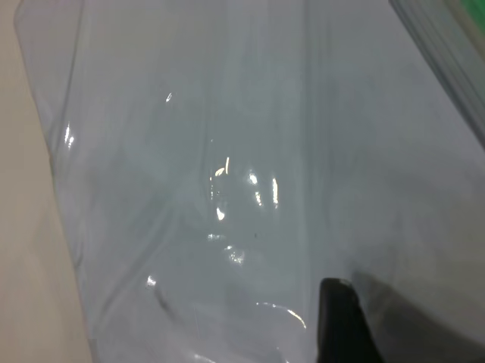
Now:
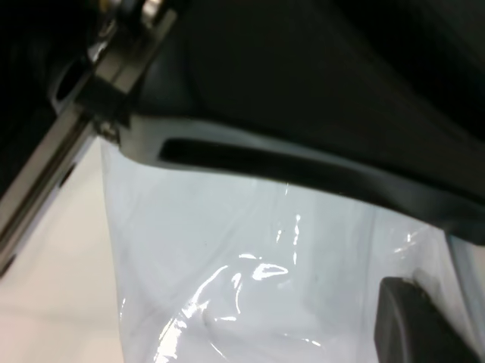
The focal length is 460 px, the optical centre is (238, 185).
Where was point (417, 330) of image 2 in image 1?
on the gripper
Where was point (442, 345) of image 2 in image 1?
on the gripper
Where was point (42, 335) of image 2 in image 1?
out of view
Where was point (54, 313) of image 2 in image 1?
out of view
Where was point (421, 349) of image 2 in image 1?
on the gripper
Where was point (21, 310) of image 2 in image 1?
out of view
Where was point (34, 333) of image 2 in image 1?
out of view
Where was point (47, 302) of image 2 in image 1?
out of view
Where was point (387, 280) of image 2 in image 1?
on the gripper
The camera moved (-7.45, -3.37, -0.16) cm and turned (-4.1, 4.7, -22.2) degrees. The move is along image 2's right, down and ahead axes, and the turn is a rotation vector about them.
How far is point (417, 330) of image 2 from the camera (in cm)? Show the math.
In image 1: it moves with the camera, so can't triangulate
Estimated depth ≈ 9.6 cm
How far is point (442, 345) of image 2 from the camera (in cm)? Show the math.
In image 1: it moves with the camera, so can't triangulate
Estimated depth ≈ 9.1 cm
